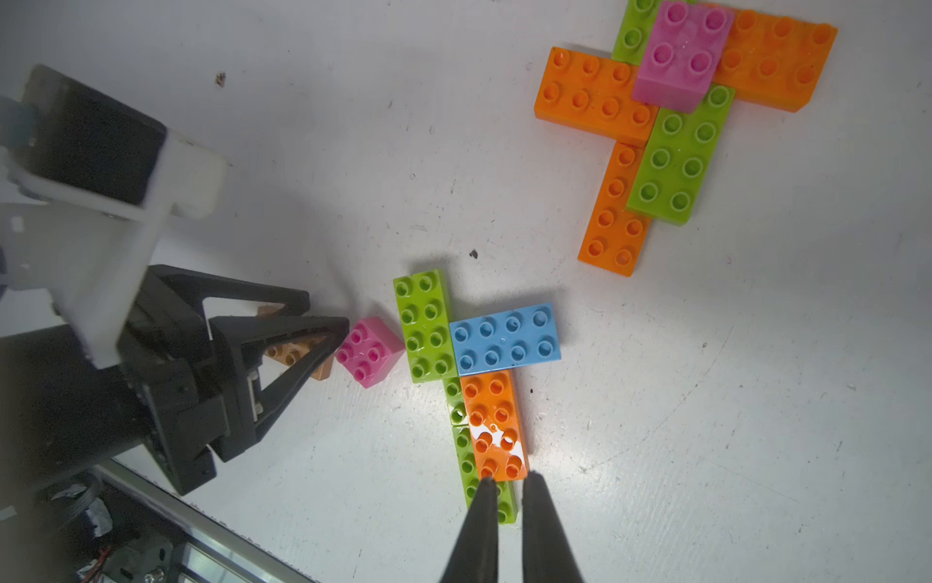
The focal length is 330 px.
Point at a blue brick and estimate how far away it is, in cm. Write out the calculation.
Position in the image: (504, 338)
Edge pixels: (453, 348), (557, 330)
Size in pixels = sqrt((557 - 453)^2 + (348 - 330)^2) = 106 px
Physical size ≈ 6.2 cm
Depth = focal length * physical size / size in pixels = 330 * 6.2 / 106 = 19.3 cm
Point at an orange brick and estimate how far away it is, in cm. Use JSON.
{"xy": [495, 423], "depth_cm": 19.6}
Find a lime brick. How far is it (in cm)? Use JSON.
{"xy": [423, 329], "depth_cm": 20.3}
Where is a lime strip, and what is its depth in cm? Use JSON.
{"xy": [463, 452], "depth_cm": 20.9}
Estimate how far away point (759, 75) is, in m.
0.16
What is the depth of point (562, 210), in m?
0.19
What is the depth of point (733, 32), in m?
0.16
